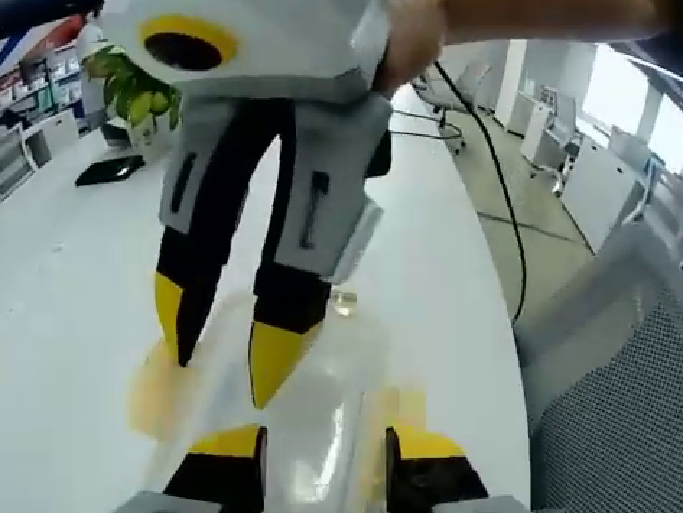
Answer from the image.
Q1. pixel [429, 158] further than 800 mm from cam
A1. No

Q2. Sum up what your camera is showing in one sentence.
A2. A hand holds a grey, black and yellow gripper above a white table in a bright office-like room.

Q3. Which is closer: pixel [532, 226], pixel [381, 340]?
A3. Pixel [381, 340]

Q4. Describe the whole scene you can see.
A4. A grey gripper with black and yellow pointed fingers is held by a person's hand over a white table, where a clear object and some yellowish patches lie. Another pair of yellow-and-black fingertips shows at the bottom edge of the view. Around the table is an office-like room with mesh chairs, white cabinets, a leafy plant and bright windows.

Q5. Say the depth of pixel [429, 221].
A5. 402 mm

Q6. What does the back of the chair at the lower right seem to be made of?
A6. Grey mesh fabric.

